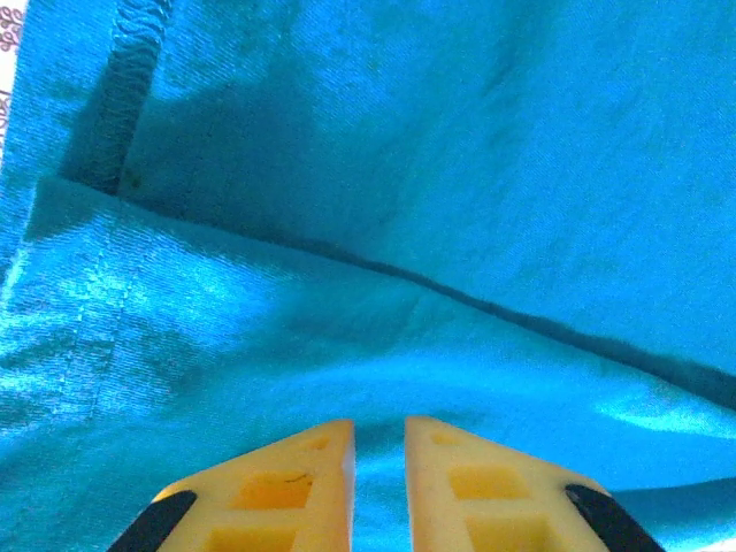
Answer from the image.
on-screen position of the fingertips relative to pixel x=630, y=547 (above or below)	above
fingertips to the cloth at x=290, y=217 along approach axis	23 millimeters
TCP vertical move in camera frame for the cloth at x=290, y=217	up
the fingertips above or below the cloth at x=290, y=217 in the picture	below
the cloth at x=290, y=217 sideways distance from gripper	20 millimeters left
